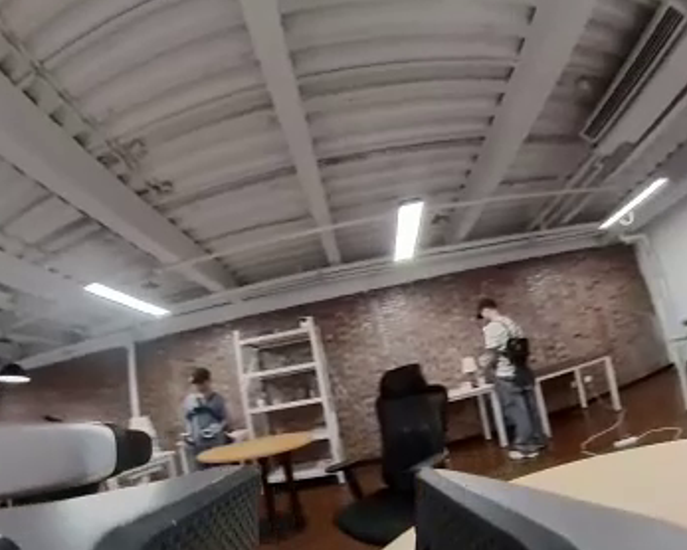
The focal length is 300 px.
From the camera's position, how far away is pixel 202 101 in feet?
5.826

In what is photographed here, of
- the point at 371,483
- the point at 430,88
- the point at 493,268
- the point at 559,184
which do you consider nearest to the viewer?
the point at 430,88

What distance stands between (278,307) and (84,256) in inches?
101.58

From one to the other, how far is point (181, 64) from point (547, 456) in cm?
428.2

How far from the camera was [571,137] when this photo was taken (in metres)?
2.628

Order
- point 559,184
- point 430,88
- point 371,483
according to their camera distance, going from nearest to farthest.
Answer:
point 430,88
point 371,483
point 559,184

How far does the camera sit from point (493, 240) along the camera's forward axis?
3909mm

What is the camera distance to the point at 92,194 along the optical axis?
69.24 inches

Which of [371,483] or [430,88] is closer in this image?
[430,88]

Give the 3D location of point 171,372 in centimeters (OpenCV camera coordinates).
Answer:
(-267.9, 145.5, 403.6)

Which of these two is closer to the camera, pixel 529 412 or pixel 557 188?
pixel 529 412

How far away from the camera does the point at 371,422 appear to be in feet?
11.917

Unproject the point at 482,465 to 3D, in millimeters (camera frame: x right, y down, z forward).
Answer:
(1440, 1921, 2488)

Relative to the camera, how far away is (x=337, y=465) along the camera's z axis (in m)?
1.408

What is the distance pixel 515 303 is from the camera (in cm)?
406.0

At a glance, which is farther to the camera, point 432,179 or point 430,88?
point 432,179

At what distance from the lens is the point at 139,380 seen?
400.1 centimetres

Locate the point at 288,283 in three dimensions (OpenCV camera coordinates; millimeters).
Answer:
(-768, 117, 4077)

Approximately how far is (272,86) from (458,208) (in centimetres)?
273.5

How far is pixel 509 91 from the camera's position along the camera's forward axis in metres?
2.049

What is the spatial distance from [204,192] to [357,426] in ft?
10.878

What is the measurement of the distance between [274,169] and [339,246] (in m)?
1.638

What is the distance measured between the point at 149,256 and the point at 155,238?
0.915 metres
